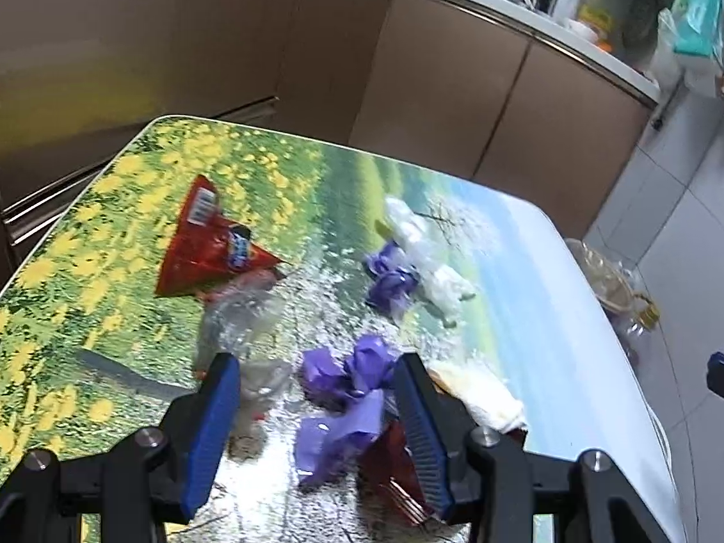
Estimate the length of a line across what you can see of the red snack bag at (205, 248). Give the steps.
Actual size ≈ 7.4 cm
Edges: (155, 293), (235, 222)
Size in the image = √((235 − 155)² + (293 − 222)²) = 107 px
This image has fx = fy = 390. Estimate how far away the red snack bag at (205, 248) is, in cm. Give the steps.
Distance from the camera = focal length × actual size / size in the image = 390 × 7.4 / 107 = 27.0 cm
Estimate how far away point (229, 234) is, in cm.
26.7
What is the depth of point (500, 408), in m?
0.213
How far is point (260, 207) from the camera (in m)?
0.366
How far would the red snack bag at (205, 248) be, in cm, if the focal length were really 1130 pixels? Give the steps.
Distance from the camera = focal length × actual size / size in the image = 1130 × 7.4 / 107 = 78.1 cm
